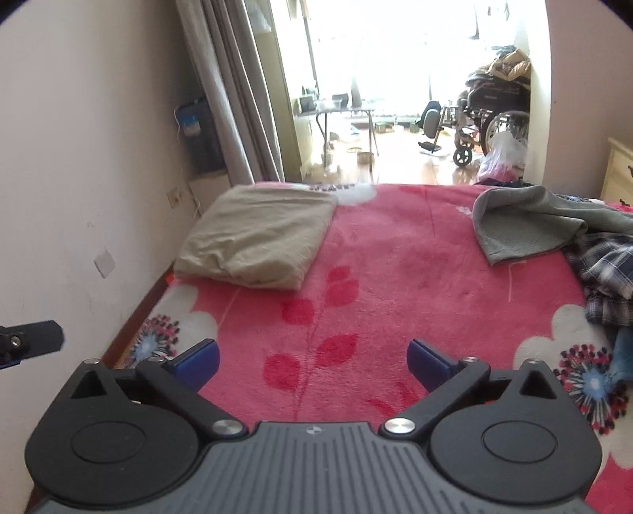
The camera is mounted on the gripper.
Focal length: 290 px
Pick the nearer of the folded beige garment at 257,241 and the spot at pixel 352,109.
folded beige garment at 257,241
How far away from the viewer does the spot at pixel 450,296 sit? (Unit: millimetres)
348
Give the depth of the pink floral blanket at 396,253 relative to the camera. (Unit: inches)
16.8
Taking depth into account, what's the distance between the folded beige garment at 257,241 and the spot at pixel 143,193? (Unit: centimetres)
101.3
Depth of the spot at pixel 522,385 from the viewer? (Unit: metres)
0.063
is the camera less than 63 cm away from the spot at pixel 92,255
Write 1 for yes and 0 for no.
0
